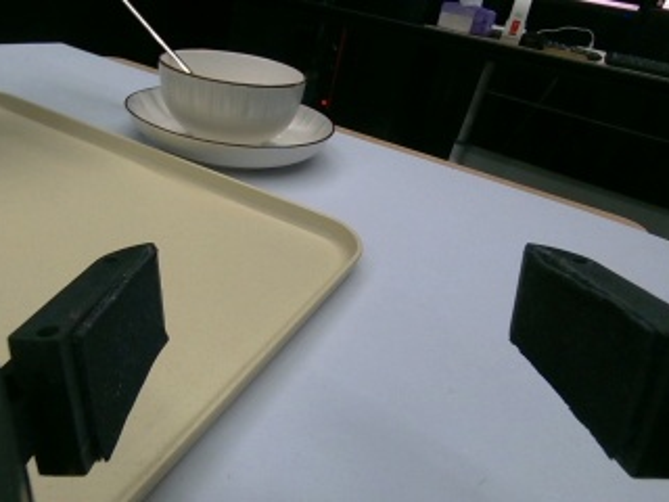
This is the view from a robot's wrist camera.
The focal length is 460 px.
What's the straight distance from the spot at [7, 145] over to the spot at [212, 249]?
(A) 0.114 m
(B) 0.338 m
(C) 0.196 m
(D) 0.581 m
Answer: C
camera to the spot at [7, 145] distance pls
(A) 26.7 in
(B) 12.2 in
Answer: B
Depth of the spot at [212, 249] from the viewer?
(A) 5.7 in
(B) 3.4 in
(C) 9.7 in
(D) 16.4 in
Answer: C
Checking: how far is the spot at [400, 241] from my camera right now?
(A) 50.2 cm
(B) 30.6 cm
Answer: B
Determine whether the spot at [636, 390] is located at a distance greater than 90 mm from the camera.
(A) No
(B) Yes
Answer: A
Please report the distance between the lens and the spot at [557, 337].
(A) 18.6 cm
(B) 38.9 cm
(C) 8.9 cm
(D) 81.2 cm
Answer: C
